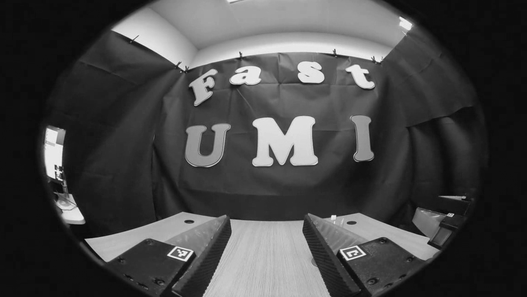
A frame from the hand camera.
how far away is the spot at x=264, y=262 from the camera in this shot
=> roughly 25.4 cm
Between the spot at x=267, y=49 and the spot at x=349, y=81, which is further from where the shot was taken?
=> the spot at x=267, y=49
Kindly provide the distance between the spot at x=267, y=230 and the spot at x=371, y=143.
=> roughly 61.8 cm
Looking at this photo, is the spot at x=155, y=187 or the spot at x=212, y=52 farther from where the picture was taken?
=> the spot at x=212, y=52
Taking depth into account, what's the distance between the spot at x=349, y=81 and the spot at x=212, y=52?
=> roughly 93.9 cm
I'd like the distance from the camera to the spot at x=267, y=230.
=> roughly 45.6 cm
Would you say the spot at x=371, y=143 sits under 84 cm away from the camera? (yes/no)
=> yes
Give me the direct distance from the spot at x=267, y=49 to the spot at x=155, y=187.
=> roughly 112.8 cm
